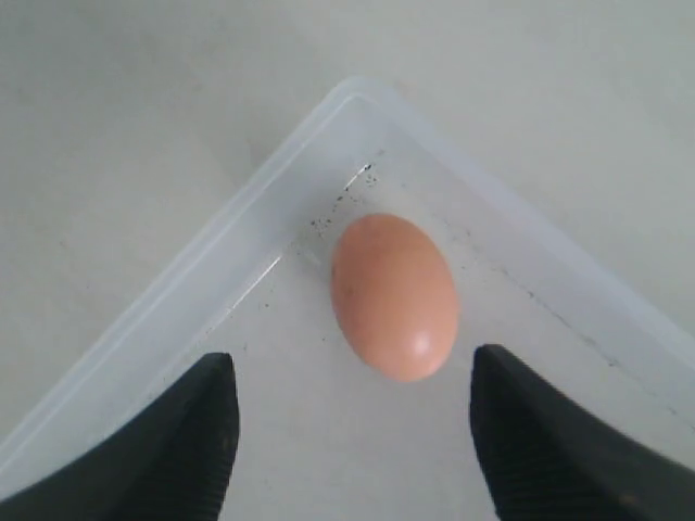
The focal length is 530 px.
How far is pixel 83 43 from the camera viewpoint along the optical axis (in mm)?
246

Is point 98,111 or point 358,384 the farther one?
point 98,111

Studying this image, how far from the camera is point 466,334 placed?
0.676ft

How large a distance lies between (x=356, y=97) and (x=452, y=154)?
0.156 ft

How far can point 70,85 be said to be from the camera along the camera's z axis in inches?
9.59

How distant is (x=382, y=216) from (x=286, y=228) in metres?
0.052

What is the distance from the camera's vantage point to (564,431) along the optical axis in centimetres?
8.1

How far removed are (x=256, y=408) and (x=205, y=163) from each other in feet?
0.341

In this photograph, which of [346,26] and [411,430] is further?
[346,26]

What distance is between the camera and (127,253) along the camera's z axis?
0.227 metres

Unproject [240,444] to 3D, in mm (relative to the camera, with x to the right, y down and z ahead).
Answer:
(-41, 79, 209)

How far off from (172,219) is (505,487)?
6.81 inches

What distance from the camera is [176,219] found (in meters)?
0.227

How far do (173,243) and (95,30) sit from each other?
0.108 m

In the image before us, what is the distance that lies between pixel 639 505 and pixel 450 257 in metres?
0.152

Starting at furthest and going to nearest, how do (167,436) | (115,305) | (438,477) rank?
(115,305)
(438,477)
(167,436)

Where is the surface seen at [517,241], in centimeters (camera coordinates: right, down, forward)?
(6.7, 0.1, 21.0)

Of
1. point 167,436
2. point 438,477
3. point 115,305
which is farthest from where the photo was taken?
point 115,305

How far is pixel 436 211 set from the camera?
216 millimetres

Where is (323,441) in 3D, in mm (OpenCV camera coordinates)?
(-9, 77, 206)

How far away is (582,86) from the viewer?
0.724ft

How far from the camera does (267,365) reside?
0.213 m

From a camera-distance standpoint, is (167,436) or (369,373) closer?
(167,436)
